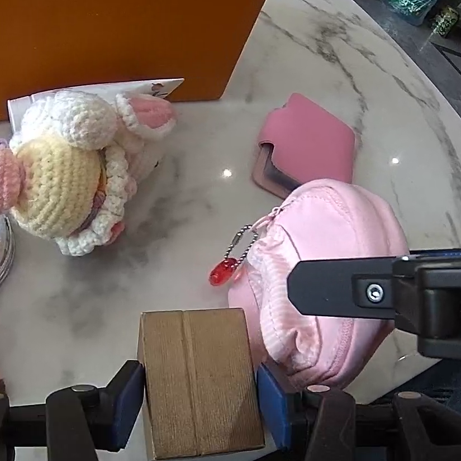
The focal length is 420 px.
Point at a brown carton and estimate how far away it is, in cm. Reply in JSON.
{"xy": [199, 409], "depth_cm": 14.4}
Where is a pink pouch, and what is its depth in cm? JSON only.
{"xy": [327, 220], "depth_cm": 14.8}
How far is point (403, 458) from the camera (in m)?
0.071
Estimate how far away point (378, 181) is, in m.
0.343
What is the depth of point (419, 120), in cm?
43.2
